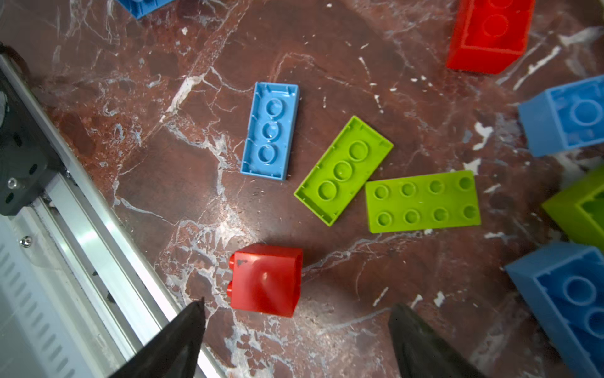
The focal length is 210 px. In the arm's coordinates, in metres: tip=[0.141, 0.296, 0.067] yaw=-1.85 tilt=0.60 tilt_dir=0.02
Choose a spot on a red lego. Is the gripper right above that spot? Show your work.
Red lego: pixel (267, 281)
Spot straight below the gripper: (308, 274)
Offset right in the image ≈ -0.021 m
Offset up in the image ≈ 0.003 m
Image right, in the arm's axes = (cos(yaw), sin(yaw)) = (cos(-1.85), sin(-1.85)) = (-0.276, -0.961)
Image up, in the arm's axes = (-sin(yaw), cos(yaw)) = (0.961, -0.276)
Move = offset right * image right + offset up * image up = -0.021 * (-0.276, -0.961) + 0.003 * (0.961, -0.276) = (0.009, 0.019) m
Goal = tip + move = (0.141, 0.296) + (0.009, 0.019) = (0.150, 0.315) m
Length of the move = sqrt(0.009^2 + 0.019^2) = 0.021 m
Lined up (within 0.02 m)? 0.021 >= 0.02, so no
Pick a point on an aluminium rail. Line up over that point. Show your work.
Aluminium rail: pixel (81, 213)
Spot straight below the gripper: (308, 274)
Offset right in the image ≈ -0.206 m
Offset up in the image ≈ 0.042 m
Image right, in the arm's axes = (cos(yaw), sin(yaw)) = (cos(-1.85), sin(-1.85)) = (-0.276, -0.961)
Image up, in the arm's axes = (-sin(yaw), cos(yaw)) = (0.961, -0.276)
Move = offset right * image right + offset up * image up = -0.206 * (-0.276, -0.961) + 0.042 * (0.961, -0.276) = (0.097, 0.186) m
Goal = tip + move = (0.141, 0.296) + (0.097, 0.186) = (0.238, 0.482) m
Length of the move = sqrt(0.097^2 + 0.186^2) = 0.210 m
Lined up already (within 0.02 m)? 0.210 >= 0.02, so no
